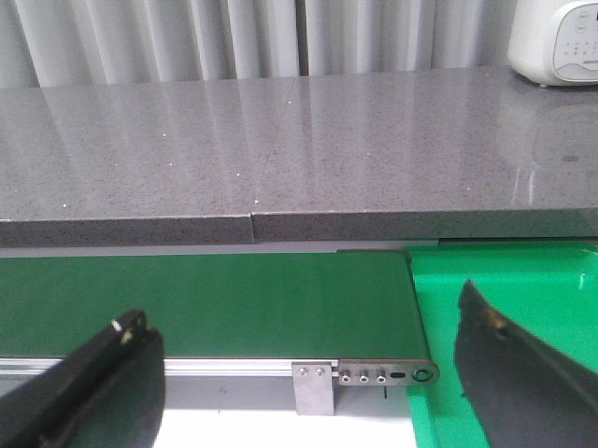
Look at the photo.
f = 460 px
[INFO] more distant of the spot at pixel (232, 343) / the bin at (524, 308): the bin at (524, 308)
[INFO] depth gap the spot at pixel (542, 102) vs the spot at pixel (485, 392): 706 millimeters
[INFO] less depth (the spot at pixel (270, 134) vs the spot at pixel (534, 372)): the spot at pixel (534, 372)
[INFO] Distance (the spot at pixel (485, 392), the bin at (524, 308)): 467 millimeters
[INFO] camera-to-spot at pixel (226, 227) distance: 552 millimeters
